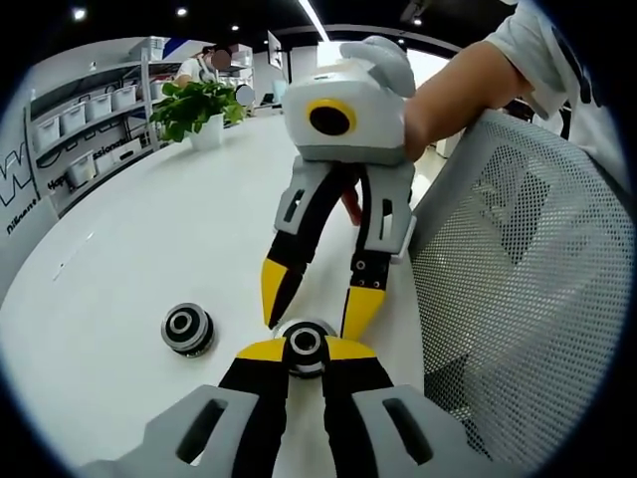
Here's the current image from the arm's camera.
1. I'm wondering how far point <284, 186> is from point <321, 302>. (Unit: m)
0.232
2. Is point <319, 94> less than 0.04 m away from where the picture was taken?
No.
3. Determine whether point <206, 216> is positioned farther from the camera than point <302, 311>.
Yes.
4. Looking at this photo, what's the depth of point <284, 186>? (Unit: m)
0.343
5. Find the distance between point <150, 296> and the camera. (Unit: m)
0.164
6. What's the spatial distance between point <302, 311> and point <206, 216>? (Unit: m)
0.209
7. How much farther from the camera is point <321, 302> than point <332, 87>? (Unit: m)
0.092
